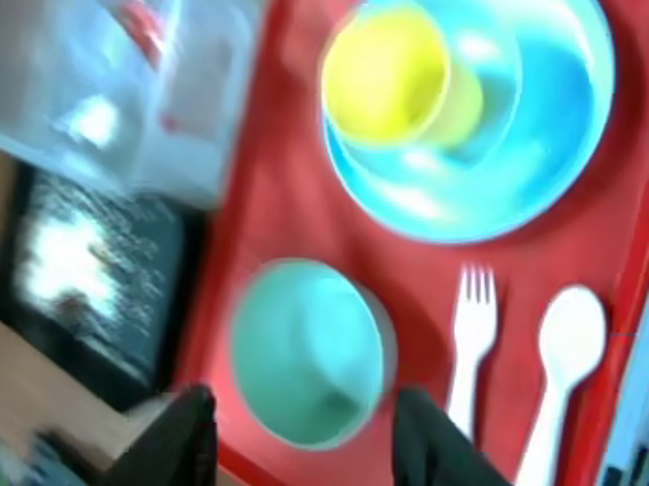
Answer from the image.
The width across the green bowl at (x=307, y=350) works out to 11.6 centimeters.
